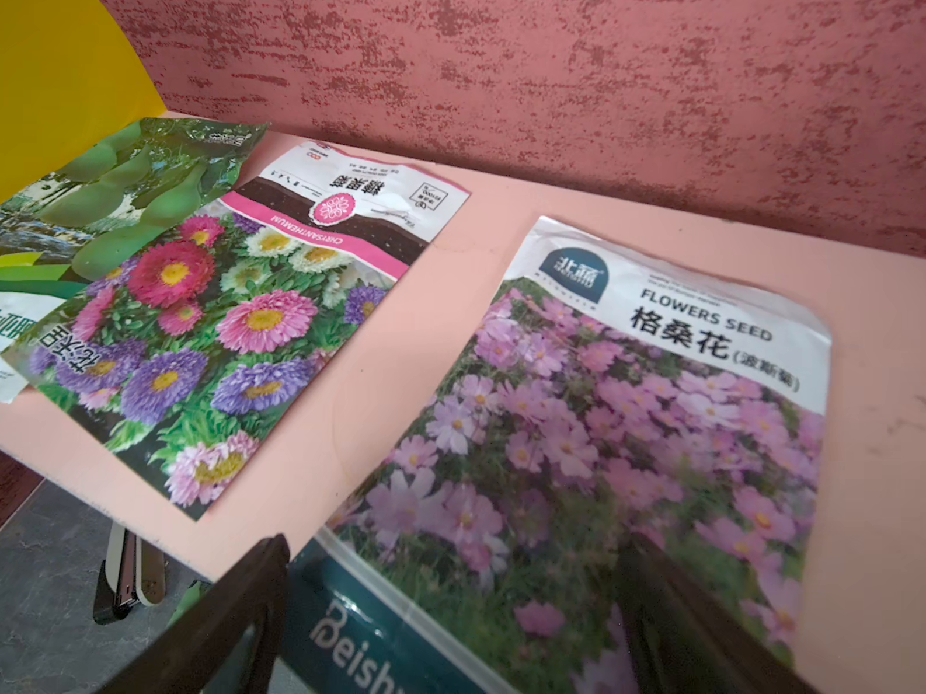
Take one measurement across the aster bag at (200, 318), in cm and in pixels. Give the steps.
Actual span ≈ 17.2 cm
Edges: (99, 440), (339, 152)
Apparent span = √((339 − 99)² + (440 − 152)²) = 375 px
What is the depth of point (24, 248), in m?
0.186
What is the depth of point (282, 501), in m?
0.118
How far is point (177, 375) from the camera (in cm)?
14.1
